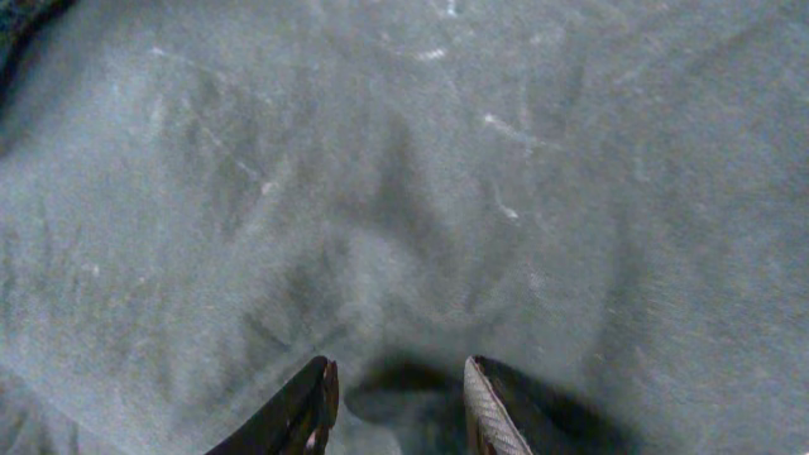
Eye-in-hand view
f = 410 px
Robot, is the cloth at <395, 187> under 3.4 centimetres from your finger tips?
No.
